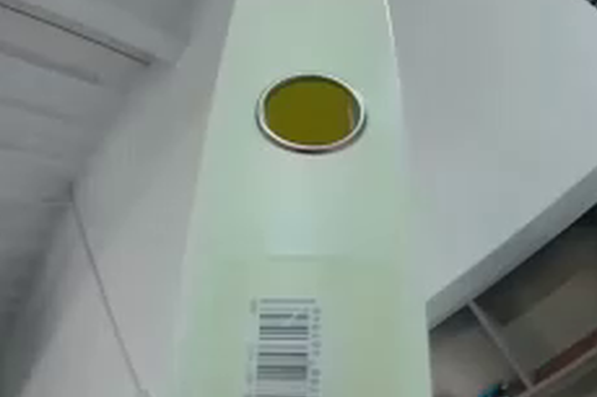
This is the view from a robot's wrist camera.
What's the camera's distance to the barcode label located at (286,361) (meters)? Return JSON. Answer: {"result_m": 0.081}
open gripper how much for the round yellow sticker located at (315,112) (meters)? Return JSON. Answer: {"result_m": 0.028}
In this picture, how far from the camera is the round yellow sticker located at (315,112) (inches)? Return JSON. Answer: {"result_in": 4.0}
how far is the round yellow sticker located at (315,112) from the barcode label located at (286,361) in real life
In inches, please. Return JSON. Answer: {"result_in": 2.5}
